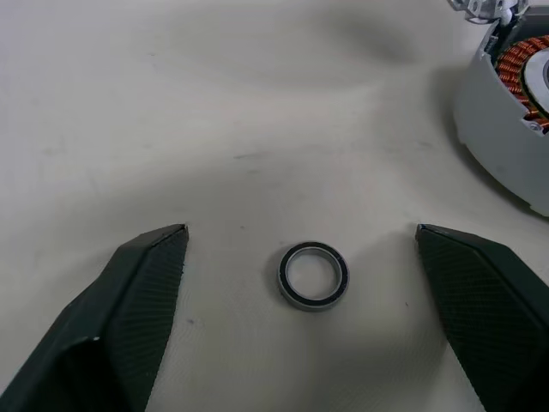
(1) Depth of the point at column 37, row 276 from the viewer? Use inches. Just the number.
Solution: 3.7
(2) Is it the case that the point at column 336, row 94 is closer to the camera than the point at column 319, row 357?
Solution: no
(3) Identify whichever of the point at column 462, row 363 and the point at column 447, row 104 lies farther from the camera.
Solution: point at column 447, row 104
